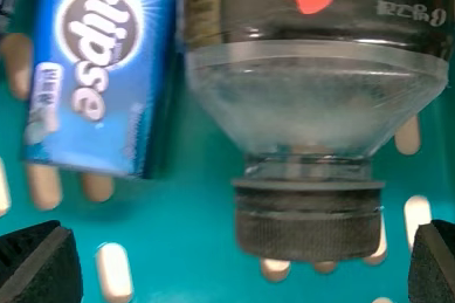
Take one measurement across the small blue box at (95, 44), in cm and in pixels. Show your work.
Physical span ≈ 3.9 cm
Opposite edges: (34, 39), (175, 51)
Span in the image = √((175 - 34)² + (51 - 39)²) = 142 px
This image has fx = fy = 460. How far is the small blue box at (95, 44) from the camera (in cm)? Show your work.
Distance = focal length · physical span / span in the image = 460 · 3.9 / 142 = 12.6 cm
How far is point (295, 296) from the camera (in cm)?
16.3
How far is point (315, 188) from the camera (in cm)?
10.5
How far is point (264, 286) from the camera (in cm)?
16.2
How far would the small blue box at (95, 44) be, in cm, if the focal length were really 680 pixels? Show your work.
Distance = focal length · physical span / span in the image = 680 · 3.9 / 142 = 18.7 cm
